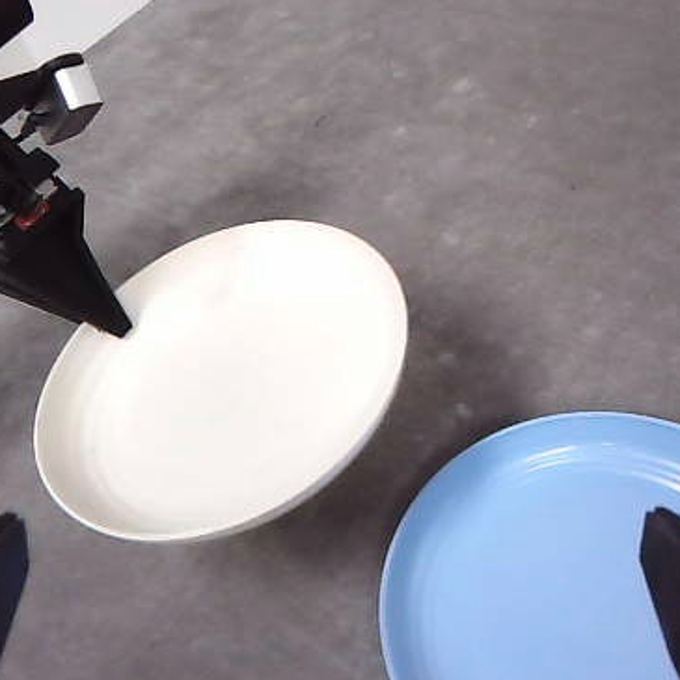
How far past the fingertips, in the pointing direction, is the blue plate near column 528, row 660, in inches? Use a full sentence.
Moving straight along its axis, the tool tip reaches the level of the blue plate near column 528, row 660 after 7.7in.
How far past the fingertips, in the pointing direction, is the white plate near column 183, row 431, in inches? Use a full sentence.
Moving straight along its axis, the tool tip reaches the level of the white plate near column 183, row 431 after 10.6in.
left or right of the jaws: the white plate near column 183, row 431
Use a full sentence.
Compared with the jaws, the white plate near column 183, row 431 is off to the left.
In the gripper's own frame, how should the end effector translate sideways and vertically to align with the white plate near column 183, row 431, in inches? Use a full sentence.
The alignment correction needed for the white plate near column 183, row 431 in the gripper frame is 3.0in to the left and 4.9in down.
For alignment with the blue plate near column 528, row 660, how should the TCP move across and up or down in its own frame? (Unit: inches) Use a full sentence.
To line the gripper up with the blue plate near column 528, row 660 in its own frame, it should move 3.4in to the right and 7.9in down.
